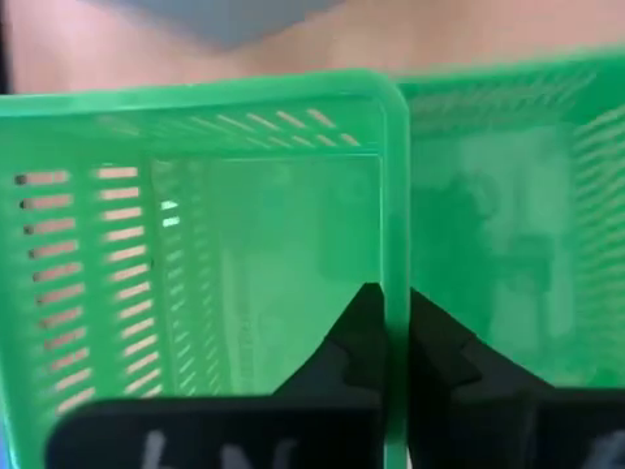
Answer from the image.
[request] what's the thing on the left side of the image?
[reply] a green plastic basket
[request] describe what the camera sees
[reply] Two empty green plastic baskets with slotted sides sit next to each other on a pinkish-beige surface, with the black gripper at the bottom of the view.
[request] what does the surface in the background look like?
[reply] plain, pinkish-beige, blurry
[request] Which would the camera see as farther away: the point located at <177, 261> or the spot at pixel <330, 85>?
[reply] The point located at <177, 261>.
